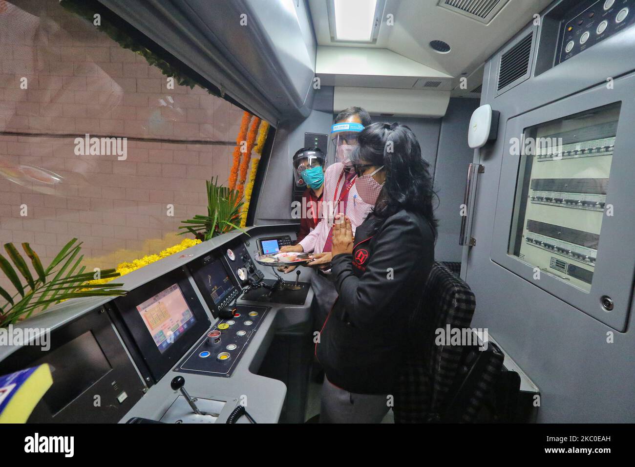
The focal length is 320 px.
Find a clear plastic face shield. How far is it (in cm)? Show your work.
Pixel: (345, 140)
Edge pixels: (341, 162), (348, 122)
Size in pixels = √((348 - 341)² + (162 - 122)²) = 41 px
Physical size ≈ 20.3 cm
Distance from the camera = focal length × physical size / size in pixels = 320 × 20.3 / 41 = 158.4 cm
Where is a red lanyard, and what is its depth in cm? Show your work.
Pixel: (343, 190)
Edge pixels: (334, 212), (355, 173)
Size in pixels = √((355 - 334)² + (212 - 173)²) = 44 px
Physical size ≈ 22.2 cm
Distance from the camera = focal length × physical size / size in pixels = 320 × 22.2 / 44 = 161.5 cm
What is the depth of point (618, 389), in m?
0.91
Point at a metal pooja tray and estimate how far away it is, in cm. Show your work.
Pixel: (281, 259)
Edge pixels: (255, 260), (311, 259)
Size in pixels = √((311 - 255)² + (260 - 259)²) = 56 px
Physical size ≈ 23.9 cm
Distance from the camera = focal length × physical size / size in pixels = 320 × 23.9 / 56 = 136.6 cm
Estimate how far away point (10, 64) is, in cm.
96.1
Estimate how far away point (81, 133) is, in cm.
129.0
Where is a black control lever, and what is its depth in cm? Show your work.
Pixel: (181, 388)
Edge pixels: (173, 379), (216, 416)
Size in pixels = √((216 - 173)² + (416 - 379)²) = 57 px
Physical size ≈ 15.0 cm
Distance from the camera = focal length × physical size / size in pixels = 320 × 15.0 / 57 = 84.2 cm
